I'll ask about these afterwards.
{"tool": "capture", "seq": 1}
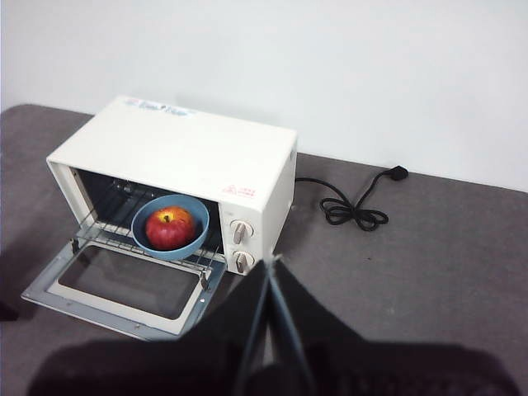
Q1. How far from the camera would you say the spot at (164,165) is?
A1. 579 mm.

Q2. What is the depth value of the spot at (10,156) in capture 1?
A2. 894 mm.

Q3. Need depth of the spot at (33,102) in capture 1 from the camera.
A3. 1047 mm.

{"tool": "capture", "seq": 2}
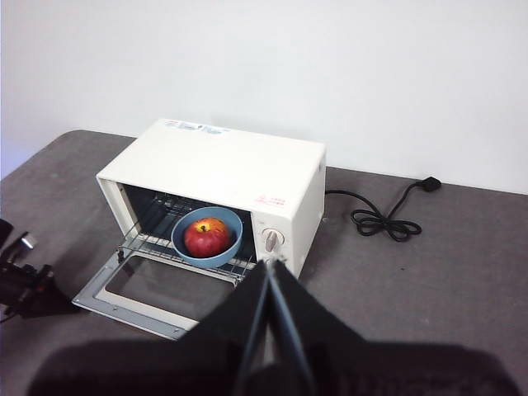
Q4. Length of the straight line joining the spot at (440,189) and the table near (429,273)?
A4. 261 mm.

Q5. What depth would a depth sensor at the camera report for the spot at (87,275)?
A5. 735 mm.

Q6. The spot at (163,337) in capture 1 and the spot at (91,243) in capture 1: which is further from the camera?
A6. The spot at (91,243) in capture 1.

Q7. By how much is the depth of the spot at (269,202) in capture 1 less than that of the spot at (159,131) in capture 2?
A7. 190 mm.

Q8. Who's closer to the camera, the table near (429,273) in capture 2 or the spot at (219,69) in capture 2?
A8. The table near (429,273) in capture 2.

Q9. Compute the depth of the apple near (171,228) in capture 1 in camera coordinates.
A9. 570 mm.

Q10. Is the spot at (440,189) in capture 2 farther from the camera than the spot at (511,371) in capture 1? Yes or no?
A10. Yes.

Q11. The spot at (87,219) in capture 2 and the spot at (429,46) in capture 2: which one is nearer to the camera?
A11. The spot at (429,46) in capture 2.

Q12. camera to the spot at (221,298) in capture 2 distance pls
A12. 683 mm.

